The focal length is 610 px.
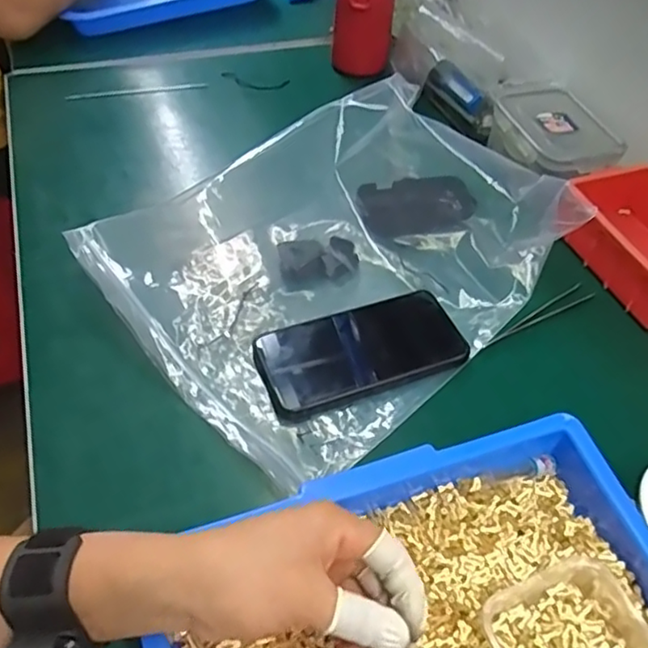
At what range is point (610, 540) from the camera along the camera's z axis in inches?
15.10

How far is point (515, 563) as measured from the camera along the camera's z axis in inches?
14.93

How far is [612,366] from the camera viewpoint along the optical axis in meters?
0.522

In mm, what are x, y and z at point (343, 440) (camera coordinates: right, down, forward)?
(14, 83, 434)

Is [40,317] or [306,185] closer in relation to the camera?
[40,317]

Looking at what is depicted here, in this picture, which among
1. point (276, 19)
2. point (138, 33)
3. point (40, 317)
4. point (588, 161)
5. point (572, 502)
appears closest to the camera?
point (572, 502)

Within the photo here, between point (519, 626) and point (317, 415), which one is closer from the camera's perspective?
point (519, 626)

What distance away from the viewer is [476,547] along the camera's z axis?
0.382 m

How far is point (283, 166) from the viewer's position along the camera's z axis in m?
0.576

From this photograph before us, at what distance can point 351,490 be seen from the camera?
0.369 metres

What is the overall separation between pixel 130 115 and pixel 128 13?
195 millimetres

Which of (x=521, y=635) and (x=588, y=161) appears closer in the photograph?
(x=521, y=635)

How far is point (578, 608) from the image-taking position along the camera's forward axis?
1.147ft

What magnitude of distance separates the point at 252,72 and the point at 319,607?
645 millimetres

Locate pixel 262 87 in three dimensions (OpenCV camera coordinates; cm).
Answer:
(-7.4, -28.3, 73.5)

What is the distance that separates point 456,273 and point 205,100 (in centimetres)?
37.9

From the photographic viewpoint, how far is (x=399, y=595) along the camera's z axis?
293mm

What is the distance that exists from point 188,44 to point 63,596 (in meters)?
0.723

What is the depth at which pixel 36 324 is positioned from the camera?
494 mm

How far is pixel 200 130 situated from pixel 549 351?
443 millimetres

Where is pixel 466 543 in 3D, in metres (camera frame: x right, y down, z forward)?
(0.089, 0.137, 0.382)

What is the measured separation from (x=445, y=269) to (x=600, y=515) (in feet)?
0.788

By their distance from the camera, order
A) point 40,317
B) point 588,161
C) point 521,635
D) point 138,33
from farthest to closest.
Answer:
point 138,33 > point 588,161 > point 40,317 > point 521,635
